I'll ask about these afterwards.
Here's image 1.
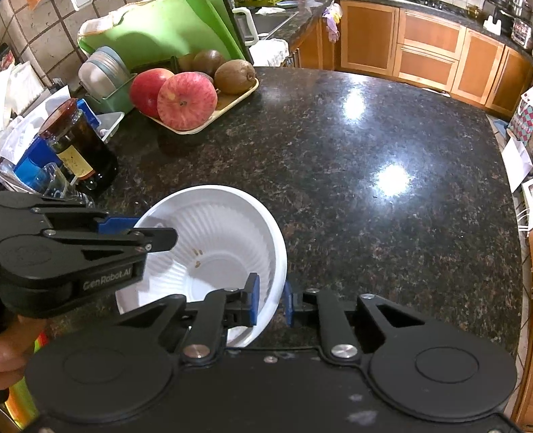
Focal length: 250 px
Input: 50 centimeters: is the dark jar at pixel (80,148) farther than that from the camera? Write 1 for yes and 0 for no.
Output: 0
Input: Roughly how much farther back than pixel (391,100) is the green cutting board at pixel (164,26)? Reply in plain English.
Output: By about 4.6 centimeters.
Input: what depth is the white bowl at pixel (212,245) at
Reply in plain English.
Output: Roughly 19.2 centimeters.
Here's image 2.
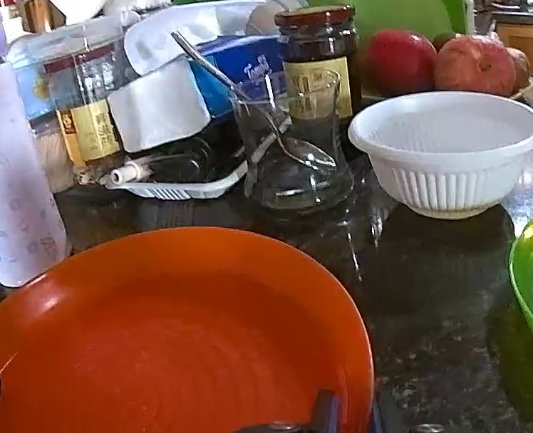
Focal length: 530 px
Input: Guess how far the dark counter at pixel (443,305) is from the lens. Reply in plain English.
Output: That's 25.5 centimeters.
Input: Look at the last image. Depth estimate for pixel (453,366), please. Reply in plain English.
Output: It's roughly 21.6 centimeters from the lens.
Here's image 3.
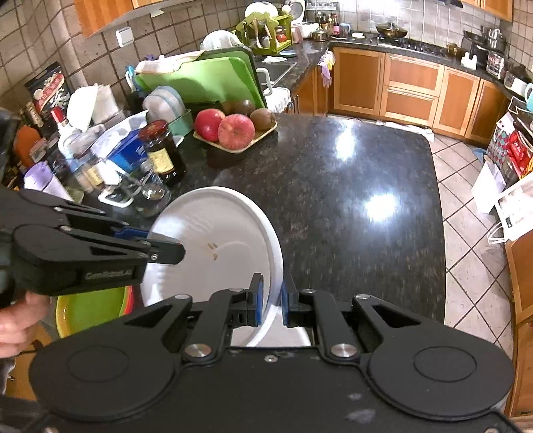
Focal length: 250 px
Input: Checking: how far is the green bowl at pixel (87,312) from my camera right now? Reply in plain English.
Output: The depth is 31.7 centimeters.
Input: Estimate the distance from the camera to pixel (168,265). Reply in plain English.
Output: Close to 18.6 centimeters.
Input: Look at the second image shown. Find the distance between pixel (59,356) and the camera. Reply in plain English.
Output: Its depth is about 19.8 centimeters.
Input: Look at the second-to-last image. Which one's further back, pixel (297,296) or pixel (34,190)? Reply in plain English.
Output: Pixel (34,190) lies farther out.
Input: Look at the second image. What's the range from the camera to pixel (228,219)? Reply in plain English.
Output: I'd say 37.6 centimeters.
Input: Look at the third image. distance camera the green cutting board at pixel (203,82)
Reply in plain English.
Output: Around 60.3 centimeters.
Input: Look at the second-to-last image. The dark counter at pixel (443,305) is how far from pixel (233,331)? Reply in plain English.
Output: Close to 12.1 centimeters.
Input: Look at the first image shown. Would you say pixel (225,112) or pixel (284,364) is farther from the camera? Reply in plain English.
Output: Probably pixel (225,112).
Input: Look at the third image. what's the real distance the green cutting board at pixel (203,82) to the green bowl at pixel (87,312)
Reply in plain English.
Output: About 63.0 centimeters.
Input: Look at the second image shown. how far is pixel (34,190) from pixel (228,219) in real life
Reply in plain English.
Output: It comes to 14.0 centimeters.
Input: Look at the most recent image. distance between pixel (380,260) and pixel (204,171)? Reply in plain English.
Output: approx 38.0 centimeters
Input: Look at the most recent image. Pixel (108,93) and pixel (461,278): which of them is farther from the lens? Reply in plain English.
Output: Pixel (461,278), by depth.
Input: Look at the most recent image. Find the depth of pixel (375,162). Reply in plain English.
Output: Estimated at 46.2 centimeters.
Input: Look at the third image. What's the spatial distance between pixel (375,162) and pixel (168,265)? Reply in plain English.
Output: I get 42.9 centimeters.
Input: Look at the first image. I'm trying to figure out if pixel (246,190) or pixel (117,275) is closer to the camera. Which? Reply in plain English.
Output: Pixel (117,275), it seems.
